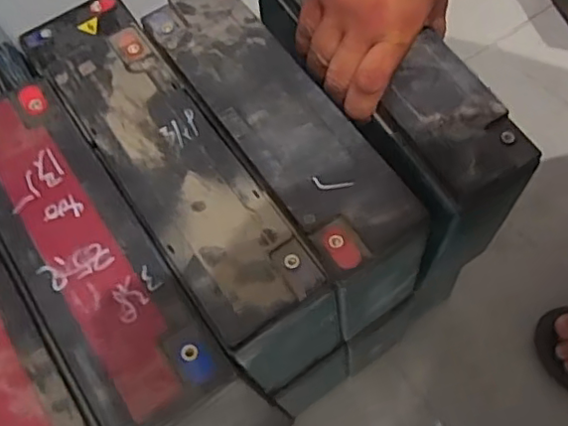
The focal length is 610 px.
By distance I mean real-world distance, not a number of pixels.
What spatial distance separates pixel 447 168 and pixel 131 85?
9.14 inches

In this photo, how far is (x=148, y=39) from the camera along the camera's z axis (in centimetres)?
46.3

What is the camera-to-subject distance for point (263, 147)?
408mm

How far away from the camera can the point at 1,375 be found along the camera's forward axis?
0.36 meters

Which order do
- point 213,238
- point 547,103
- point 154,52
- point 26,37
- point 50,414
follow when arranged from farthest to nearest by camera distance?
point 547,103, point 26,37, point 154,52, point 213,238, point 50,414

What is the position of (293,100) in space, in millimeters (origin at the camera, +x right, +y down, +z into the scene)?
(7, -79, 423)

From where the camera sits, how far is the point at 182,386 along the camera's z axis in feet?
1.13

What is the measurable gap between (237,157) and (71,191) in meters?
0.11

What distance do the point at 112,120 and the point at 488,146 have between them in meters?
0.26

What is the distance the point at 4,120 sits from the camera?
1.444 feet

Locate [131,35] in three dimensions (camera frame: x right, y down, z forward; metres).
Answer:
(-0.114, -0.135, 0.470)

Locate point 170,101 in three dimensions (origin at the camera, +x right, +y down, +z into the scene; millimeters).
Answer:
(-79, -79, 436)

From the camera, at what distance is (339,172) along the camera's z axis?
1.293ft

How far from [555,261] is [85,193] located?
54.4cm

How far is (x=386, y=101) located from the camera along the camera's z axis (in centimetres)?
41.0

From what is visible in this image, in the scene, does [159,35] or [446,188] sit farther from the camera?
[159,35]

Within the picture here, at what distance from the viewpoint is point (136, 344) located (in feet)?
1.18

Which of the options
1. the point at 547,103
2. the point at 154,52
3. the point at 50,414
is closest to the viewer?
the point at 50,414

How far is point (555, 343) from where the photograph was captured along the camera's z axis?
64.7cm

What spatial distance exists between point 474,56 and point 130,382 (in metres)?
0.70

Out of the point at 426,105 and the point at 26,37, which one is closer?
the point at 426,105

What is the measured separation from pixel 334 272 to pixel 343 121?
10.6 cm

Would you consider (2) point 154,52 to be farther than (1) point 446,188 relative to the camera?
Yes
